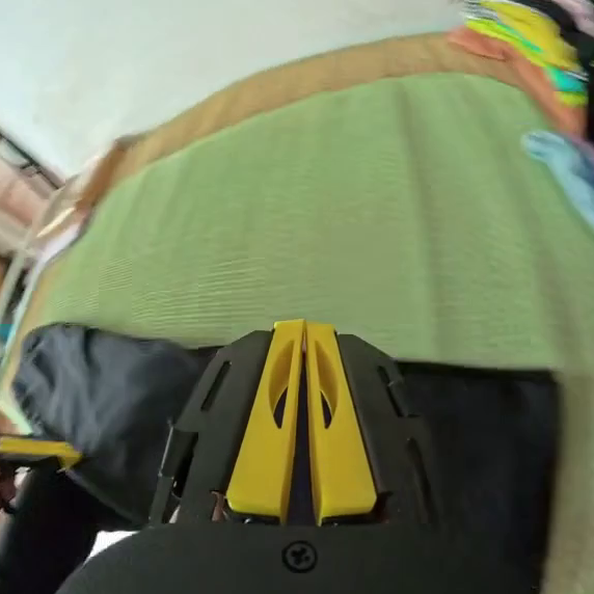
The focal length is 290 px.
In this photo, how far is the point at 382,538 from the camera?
0.041 m

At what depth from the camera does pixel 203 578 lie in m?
0.034

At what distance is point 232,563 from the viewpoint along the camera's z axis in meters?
0.038

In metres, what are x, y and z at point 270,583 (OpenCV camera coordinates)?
(-0.005, 0.049, 0.035)

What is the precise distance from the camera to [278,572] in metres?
0.036

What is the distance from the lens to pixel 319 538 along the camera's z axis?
42mm

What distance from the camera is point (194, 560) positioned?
0.037 metres

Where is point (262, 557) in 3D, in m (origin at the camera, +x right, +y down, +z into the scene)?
(-0.007, 0.046, 0.039)

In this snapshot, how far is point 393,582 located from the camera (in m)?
0.033

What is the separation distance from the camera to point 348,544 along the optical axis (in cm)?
4.1

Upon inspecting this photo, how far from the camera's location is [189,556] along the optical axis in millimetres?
38

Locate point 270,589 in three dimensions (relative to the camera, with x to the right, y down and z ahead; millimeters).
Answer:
(-5, 49, 33)
